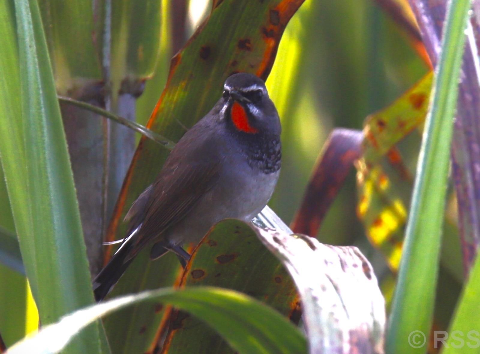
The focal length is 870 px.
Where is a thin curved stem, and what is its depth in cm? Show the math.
Pixel: (121, 122)
Opposite edges: (59, 95), (174, 144)
Size in the image = sqrt((174 - 59)**2 + (144 - 95)**2) = 125 px
Real size ~ 5.4 cm
Depth = focal length * real size / size in the image = 870 * 5.4 / 125 = 37.6 cm
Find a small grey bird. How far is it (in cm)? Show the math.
Pixel: (206, 178)
Opposite edges: (99, 299), (271, 101)
Size in the image = sqrt((271 - 99)**2 + (299 - 101)**2) = 262 px
Real size ~ 14.1 cm
Depth = focal length * real size / size in the image = 870 * 14.1 / 262 = 46.8 cm
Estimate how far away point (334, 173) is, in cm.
52.3
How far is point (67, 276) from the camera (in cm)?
31.1
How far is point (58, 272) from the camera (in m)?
0.31
